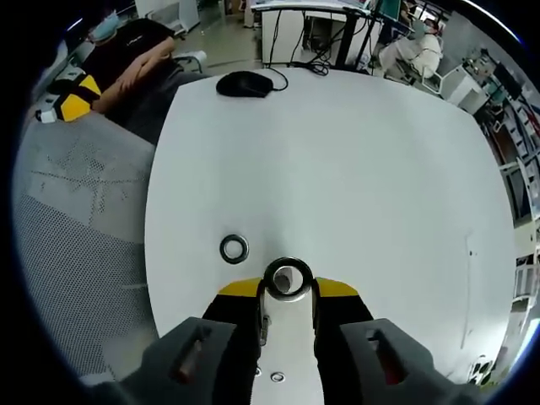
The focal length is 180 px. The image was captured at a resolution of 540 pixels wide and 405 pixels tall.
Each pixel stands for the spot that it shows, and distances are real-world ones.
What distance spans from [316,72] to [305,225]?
0.354 meters

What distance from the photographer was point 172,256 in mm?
200

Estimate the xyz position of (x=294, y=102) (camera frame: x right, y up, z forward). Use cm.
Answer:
(2.5, 18.2, 29.3)

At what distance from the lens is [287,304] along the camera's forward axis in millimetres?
188

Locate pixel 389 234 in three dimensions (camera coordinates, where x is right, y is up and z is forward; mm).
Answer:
(155, -49, 219)

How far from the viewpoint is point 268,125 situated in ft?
0.891

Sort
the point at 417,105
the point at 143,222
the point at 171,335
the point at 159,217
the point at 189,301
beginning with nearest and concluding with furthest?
the point at 171,335 → the point at 189,301 → the point at 159,217 → the point at 143,222 → the point at 417,105

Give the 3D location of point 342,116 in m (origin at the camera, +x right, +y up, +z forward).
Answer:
(0.113, 0.154, 0.286)

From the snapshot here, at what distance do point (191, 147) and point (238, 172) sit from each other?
0.101m

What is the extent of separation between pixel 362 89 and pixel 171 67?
0.838 meters

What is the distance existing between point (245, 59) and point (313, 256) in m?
2.394

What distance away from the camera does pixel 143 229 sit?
0.766 ft

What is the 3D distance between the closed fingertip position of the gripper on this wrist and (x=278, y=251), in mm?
83

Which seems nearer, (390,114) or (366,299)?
(366,299)

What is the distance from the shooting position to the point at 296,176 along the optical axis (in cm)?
24.2

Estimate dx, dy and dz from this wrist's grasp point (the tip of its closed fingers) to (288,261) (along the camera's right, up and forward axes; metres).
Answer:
(-0.005, 0.009, 0.002)

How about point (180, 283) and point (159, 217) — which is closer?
point (180, 283)

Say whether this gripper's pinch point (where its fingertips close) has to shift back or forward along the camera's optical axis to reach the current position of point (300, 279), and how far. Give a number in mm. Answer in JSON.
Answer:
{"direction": "forward", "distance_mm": 70}

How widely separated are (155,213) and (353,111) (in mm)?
386

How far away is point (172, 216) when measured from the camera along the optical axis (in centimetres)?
21.7

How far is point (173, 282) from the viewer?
188 mm

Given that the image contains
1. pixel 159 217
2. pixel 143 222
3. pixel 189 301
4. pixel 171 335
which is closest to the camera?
pixel 171 335

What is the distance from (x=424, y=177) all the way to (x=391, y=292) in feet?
0.719

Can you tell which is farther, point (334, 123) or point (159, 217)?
point (334, 123)

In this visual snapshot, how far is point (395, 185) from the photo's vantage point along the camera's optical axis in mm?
245

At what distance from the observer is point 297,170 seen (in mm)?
246

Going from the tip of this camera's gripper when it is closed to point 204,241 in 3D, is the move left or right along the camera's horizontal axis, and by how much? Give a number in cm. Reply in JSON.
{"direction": "left", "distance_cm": 10.9}
